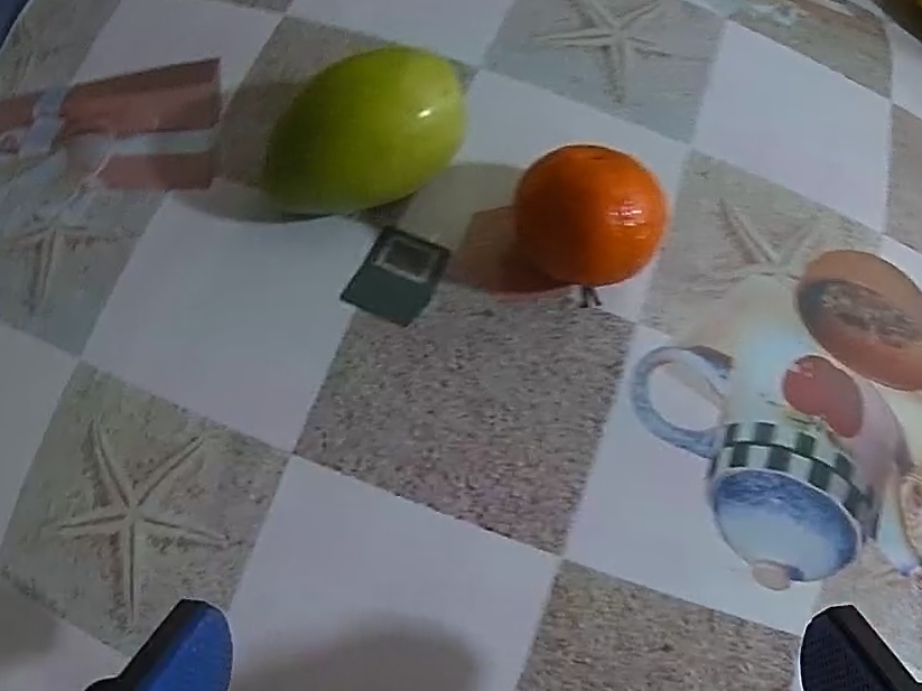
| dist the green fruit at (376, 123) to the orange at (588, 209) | 5.2 cm |
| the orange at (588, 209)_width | 3.5 cm |
